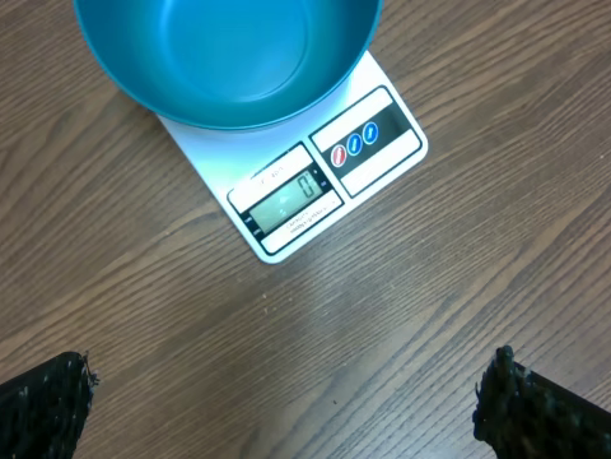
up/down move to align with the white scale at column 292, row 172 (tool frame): 2.2 centimetres down
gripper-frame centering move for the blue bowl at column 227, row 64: 4.6 centimetres left, then 4.9 centimetres up
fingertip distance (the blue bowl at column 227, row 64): 25.2 centimetres
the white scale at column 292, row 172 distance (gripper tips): 21.8 centimetres
